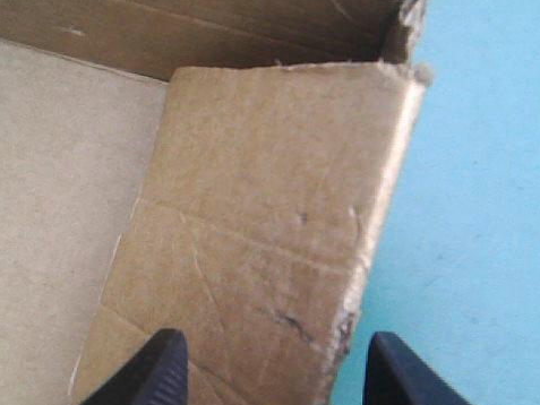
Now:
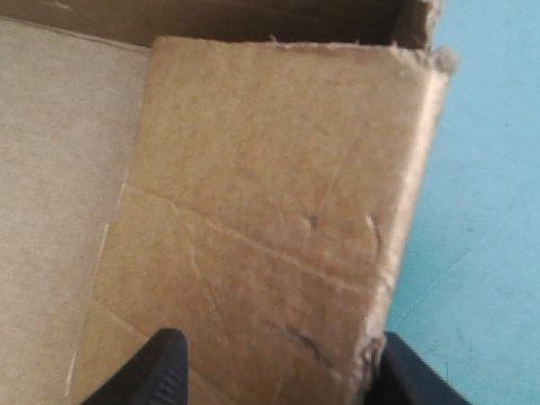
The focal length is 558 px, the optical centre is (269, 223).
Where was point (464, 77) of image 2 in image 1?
[439, 118]
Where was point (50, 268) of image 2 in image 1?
[41, 281]
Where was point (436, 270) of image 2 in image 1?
[409, 294]
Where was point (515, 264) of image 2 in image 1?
[481, 290]
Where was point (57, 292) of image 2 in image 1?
[46, 304]
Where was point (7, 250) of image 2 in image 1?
[0, 262]
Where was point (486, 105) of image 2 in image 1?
[455, 145]
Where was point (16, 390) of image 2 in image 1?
out of view
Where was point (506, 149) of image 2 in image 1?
[473, 185]
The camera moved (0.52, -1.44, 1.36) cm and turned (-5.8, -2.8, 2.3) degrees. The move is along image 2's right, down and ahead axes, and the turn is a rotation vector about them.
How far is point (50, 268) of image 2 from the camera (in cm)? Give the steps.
Match in image 1: (41, 281)
Lens distortion: small
Without the rotation = (41, 281) rotated by (5.8, 2.8, -2.3) degrees = (75, 232)
Shift in y = 232 - 268 = -36 px
Pixels from centre = 232 - 223 = 9 px
Depth = (focal length · move down - pixels from centre · move ahead) / shift = (558 · (-1.44) - 9 · 1.36) / (-36) = (-803.52 - 12.24) / (-36) = -815.76 / (-36) = 22.7 cm
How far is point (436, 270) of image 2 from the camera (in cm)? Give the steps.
Match in image 1: (409, 294)
Lens distortion: small
Without the rotation = (409, 294) rotated by (5.8, 2.8, -2.3) degrees = (439, 231)
Shift in y = 231 - 270 = -39 px
Pixels from centre = 231 - 223 = 8 px
Depth = (focal length · move down - pixels from centre · move ahead) / shift = (558 · (-1.44) - 8 · 1.36) / (-39) = (-803.52 - 10.88) / (-39) = -814.4 / (-39) = 20.9 cm
